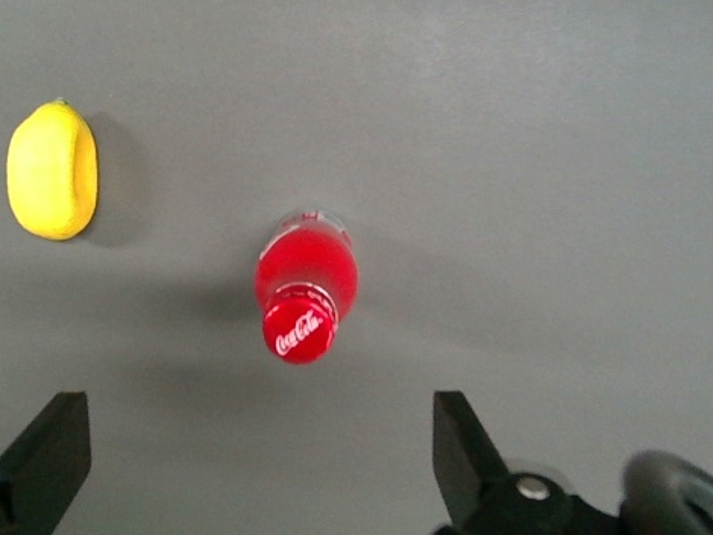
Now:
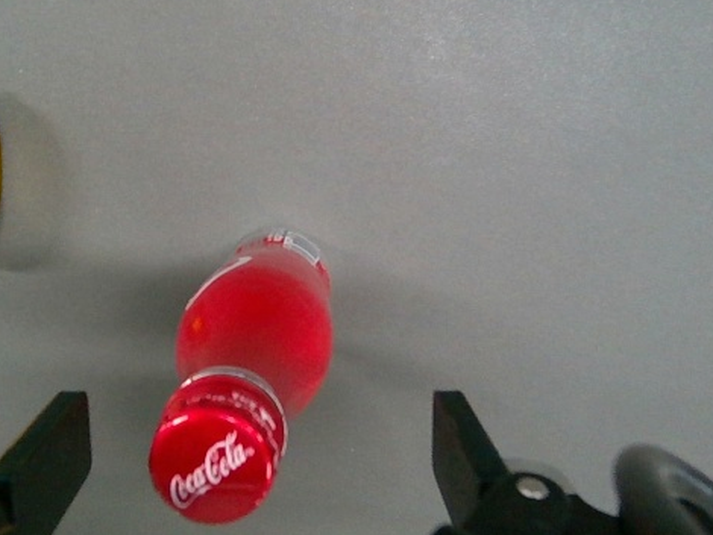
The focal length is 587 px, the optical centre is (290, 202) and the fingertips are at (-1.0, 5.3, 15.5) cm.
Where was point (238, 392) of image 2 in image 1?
[311, 291]
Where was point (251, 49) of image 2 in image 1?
[285, 73]
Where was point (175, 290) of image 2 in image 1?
[233, 259]
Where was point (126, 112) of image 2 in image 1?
[192, 124]
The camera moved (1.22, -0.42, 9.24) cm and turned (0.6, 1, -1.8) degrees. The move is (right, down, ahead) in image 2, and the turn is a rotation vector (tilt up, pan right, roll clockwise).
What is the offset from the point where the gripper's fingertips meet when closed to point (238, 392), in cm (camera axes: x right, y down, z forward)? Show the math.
In image 1: (311, 291)
Lens distortion: small
Without the rotation = (311, 291) rotated by (-0.6, -1, 1.8) degrees = (298, 298)
Parallax in y = 298 − 392 = -94 px
Pixels from centre = 298 − 202 = 96 px
Depth = (focal length × move down − pixels from centre × move ahead) / parallax = (587 × (-0.42) − 96 × 9.24) / (-94) = (-246.54 − 887.04) / (-94) = -1133.58 / (-94) = 12.1 cm
Right of the camera = (x − centre x) × depth / focal length = (238 − 290) × 12.1 / 587 = -1.1 cm
Down from the camera = (y − centre y) × depth / focal length = (392 − 202) × 12.1 / 587 = 3.9 cm
Offset = (right, down, depth) − fingertips = (-1.1, 3.9, 12.1) − (-1.0, 5.3, 15.5) = (-0.1, -1.4, -3.4) cm
If I closed now, would that point be between the fingertips? no
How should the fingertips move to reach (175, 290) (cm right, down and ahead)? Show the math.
In image 1: (233, 259)
Lens distortion: small
Without the rotation = (233, 259) rotated by (-0.6, -1, 1.8) degrees = (221, 263)
Parallax in x = 221 − 175 = 46 px
Pixels from centre = 221 − 290 = -69 px
Depth = (focal length × move right − pixels from centre × move ahead) / parallax = (587 × 1.22 − (-69) × 9.24) / 46 = (716.14 − (-637.56)) / 46 = 1353.7 / 46 = 29.4 cm
Right of the camera = (x − centre x) × depth / focal length = (175 − 290) × 29.4 / 587 = -5.8 cm
Down from the camera = (y − centre y) × depth / focal length = (290 − 202) × 29.4 / 587 = 4.4 cm
Offset = (right, down, depth) − fingertips = (-5.8, 4.4, 29.4) − (-1.0, 5.3, 15.5) = (-4.8, -0.9, 13.9) cm
If I closed now, would that point be between the fingertips? no
